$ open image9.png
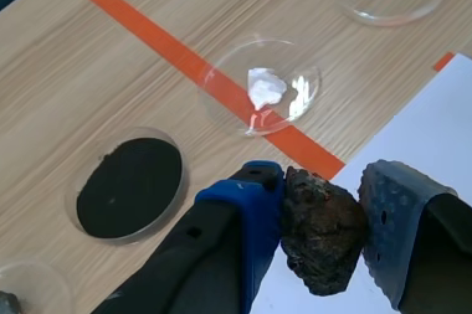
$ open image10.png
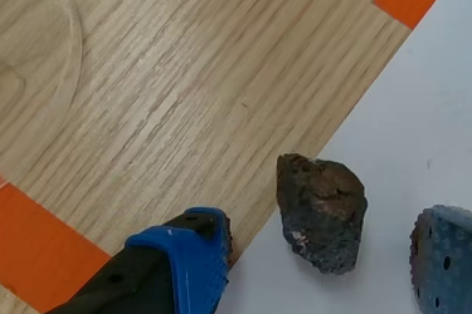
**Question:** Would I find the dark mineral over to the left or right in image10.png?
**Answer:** Right.

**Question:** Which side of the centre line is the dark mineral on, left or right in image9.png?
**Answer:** Right.

